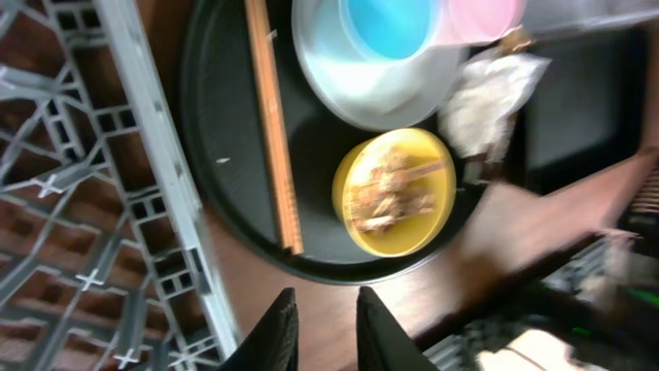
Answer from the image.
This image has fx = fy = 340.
<question>A card covers exactly one half of the image, left or right. Which half must it be if the pink cup is hidden? Return JSON.</question>
<answer>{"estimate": "right"}</answer>
<question>Seen from the camera, would moving leftward make the gripper's sideways miss of the pink cup worse? Return JSON.</question>
<answer>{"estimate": "yes"}</answer>
